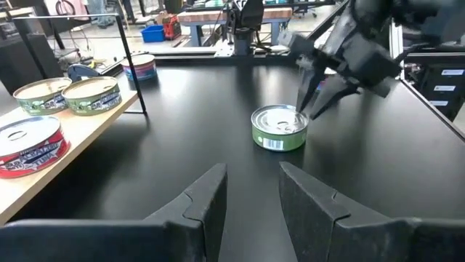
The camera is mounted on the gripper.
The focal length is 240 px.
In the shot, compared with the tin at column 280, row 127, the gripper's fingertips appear lower.
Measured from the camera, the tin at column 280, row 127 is 0.353 meters away.
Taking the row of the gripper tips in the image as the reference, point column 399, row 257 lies below it.
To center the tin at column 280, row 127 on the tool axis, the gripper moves 0.058 meters to the right and 0.057 meters down.
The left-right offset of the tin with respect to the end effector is 0.058 meters to the right.
